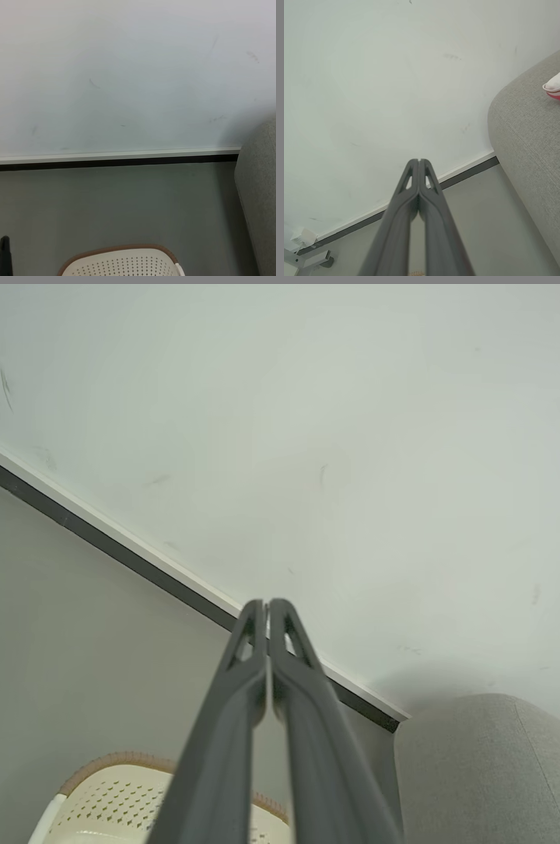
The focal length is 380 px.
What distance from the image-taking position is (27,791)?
0.401m

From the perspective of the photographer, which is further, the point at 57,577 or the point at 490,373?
the point at 57,577

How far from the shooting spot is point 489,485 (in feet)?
1.919

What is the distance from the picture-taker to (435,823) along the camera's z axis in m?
0.546

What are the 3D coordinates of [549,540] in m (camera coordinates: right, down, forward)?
(0.425, -0.036, 0.621)

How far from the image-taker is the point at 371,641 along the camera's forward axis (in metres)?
0.773

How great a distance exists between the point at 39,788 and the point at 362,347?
0.676 metres

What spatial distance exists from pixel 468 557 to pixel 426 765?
13.85 inches

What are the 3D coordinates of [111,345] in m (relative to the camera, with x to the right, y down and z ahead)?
(-0.238, -0.309, 0.529)

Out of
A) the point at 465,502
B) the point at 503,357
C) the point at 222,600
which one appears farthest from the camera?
the point at 222,600

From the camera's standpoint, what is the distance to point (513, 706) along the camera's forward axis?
0.615 meters

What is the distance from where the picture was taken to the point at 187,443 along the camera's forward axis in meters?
0.594

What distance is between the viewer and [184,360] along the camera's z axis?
533mm

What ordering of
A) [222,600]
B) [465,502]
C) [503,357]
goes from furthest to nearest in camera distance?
[222,600] → [465,502] → [503,357]

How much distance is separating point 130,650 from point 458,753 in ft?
1.810

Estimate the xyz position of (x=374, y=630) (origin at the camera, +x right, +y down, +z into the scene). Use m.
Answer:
(0.184, 0.132, 0.756)

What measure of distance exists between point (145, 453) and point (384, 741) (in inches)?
30.50

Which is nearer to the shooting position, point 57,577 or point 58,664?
point 58,664

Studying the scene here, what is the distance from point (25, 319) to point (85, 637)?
1.551 ft

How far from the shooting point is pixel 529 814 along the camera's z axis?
0.476 metres

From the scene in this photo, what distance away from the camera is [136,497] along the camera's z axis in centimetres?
65.3

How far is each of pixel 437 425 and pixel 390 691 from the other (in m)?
0.558

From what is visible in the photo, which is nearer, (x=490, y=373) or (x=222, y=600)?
(x=490, y=373)
